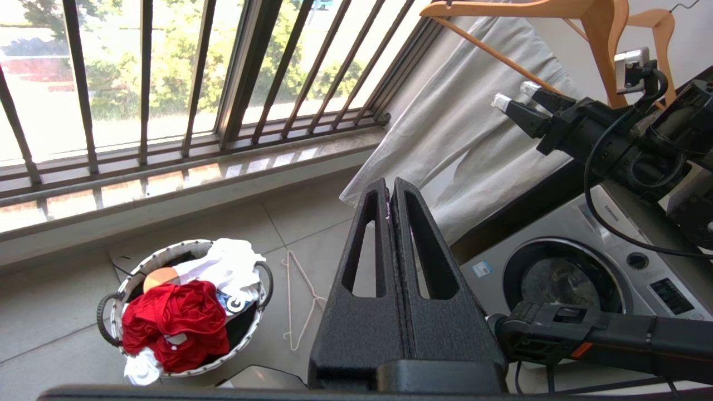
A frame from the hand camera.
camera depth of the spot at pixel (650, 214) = 1.36 m
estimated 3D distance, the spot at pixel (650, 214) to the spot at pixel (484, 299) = 0.80 m
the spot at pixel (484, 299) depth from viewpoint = 1.83 m
